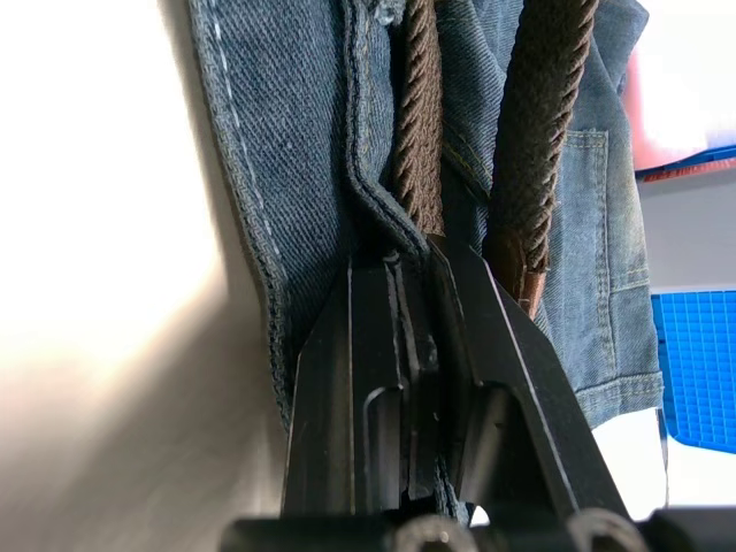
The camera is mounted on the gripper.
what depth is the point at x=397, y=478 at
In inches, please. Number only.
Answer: 2.5
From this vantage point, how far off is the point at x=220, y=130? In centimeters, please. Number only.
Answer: 7.6
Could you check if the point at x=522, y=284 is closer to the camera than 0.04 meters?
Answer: no
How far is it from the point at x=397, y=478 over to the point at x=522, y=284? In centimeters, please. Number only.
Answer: 5.0
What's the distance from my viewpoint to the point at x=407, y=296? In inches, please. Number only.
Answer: 2.9
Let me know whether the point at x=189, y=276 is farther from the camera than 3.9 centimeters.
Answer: yes
